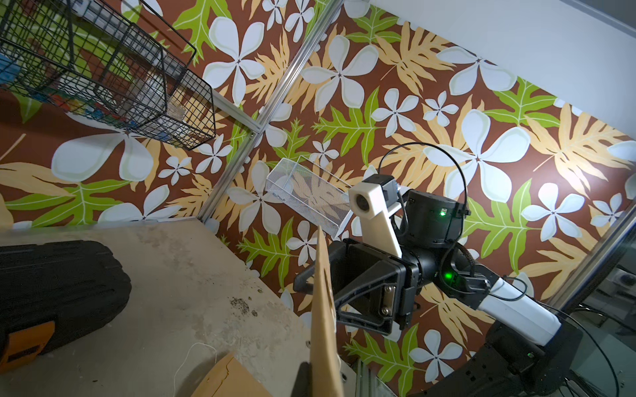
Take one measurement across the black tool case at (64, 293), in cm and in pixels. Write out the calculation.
Physical size ≈ 13.6 cm
Opposite edges: (63, 242), (66, 343)
Size in pixels = sqrt((66 - 63)^2 + (343 - 242)^2) = 101 px
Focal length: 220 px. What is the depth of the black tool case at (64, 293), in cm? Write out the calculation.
Distance from the camera = focal length * physical size / size in pixels = 220 * 13.6 / 101 = 29.6 cm
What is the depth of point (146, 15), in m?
0.372
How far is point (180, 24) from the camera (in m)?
0.421
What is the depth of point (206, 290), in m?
0.531
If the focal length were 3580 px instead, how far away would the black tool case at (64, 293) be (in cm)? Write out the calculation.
Distance from the camera = focal length * physical size / size in pixels = 3580 * 13.6 / 101 = 482.1 cm
